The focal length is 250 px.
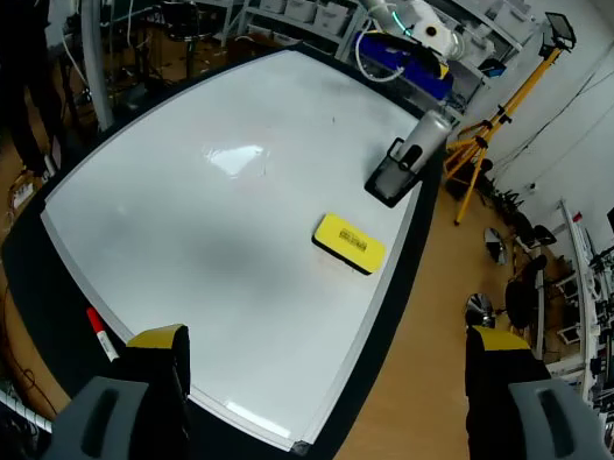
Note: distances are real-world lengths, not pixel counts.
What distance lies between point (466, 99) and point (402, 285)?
2.268 meters

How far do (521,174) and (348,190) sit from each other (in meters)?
2.679

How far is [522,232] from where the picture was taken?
138.7 cm

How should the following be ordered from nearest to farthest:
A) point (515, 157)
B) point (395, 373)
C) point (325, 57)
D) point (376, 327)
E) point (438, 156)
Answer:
point (376, 327)
point (438, 156)
point (325, 57)
point (395, 373)
point (515, 157)

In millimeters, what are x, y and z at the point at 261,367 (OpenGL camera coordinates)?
(-59, -170, -268)

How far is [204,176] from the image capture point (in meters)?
0.375

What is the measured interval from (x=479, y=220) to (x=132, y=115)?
96.02 inches

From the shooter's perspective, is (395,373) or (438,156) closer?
(438,156)

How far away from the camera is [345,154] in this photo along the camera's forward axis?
493mm

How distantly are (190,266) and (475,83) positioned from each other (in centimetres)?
248.1

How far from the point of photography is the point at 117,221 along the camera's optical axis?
29.5cm

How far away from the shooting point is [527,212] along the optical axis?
207.5 centimetres

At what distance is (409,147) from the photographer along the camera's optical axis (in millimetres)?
359

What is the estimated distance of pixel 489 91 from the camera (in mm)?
1489

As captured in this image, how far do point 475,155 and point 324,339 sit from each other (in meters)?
2.160

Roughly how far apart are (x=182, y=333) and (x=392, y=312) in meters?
0.338

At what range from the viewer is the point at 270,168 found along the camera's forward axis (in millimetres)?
420

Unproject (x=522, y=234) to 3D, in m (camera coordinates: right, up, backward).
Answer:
(1.691, -0.049, -1.387)

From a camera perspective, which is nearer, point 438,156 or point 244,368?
point 244,368

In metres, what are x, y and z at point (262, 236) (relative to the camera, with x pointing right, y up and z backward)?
(-0.065, -0.010, -0.355)

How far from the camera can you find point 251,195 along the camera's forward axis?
38.3 cm

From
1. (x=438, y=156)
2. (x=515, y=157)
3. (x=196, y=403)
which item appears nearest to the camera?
(x=196, y=403)

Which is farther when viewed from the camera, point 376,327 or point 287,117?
point 287,117
